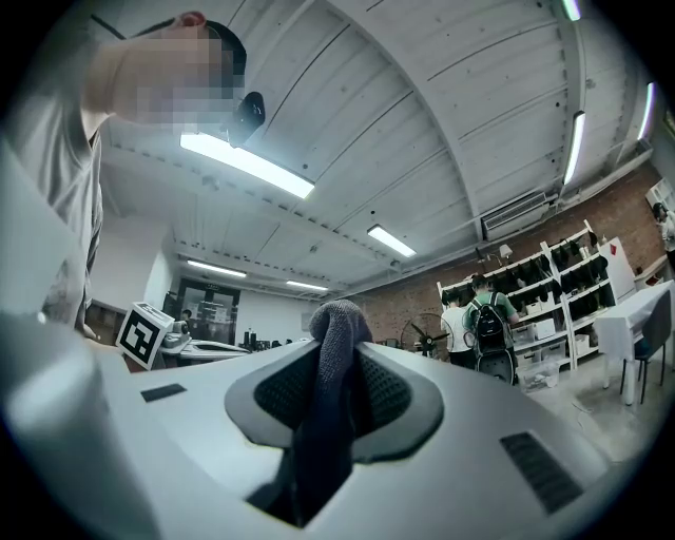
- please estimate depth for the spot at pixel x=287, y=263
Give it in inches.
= 147.2
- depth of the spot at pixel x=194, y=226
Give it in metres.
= 2.172
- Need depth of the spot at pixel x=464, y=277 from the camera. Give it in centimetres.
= 286.5
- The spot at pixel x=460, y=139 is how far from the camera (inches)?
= 46.3
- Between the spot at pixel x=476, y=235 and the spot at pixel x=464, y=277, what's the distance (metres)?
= 0.989
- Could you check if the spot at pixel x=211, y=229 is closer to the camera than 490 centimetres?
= Yes
